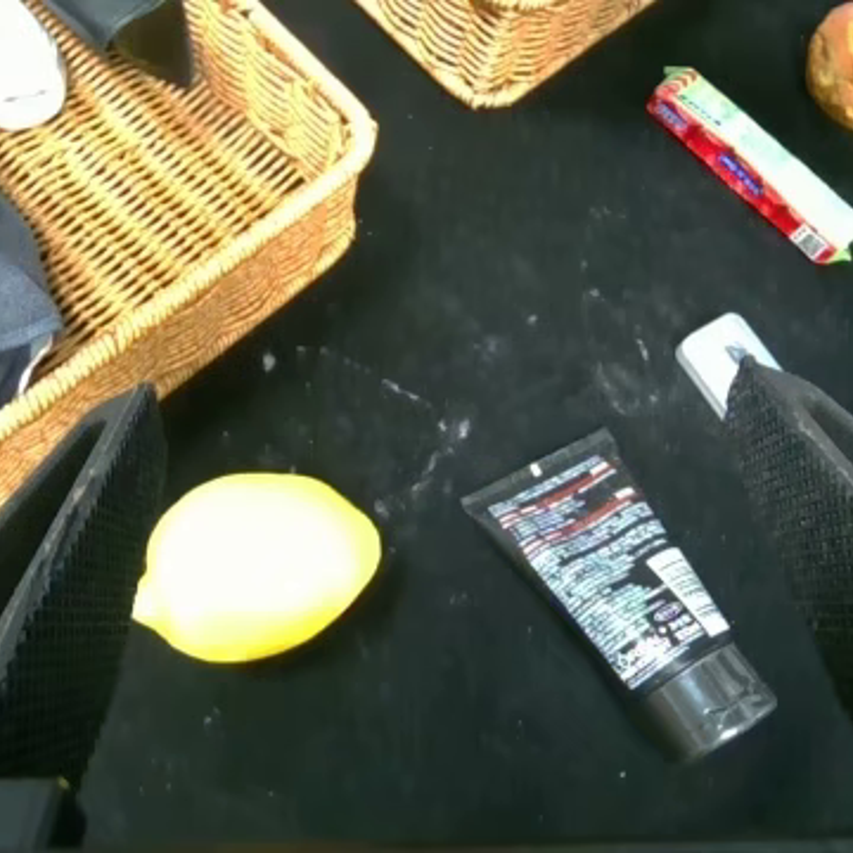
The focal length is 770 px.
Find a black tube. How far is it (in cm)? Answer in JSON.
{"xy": [569, 517], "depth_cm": 31.7}
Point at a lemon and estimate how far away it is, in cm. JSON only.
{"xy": [264, 553], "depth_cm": 25.7}
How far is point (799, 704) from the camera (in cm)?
31.9
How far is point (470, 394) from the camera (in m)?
0.35
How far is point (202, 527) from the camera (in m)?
0.26
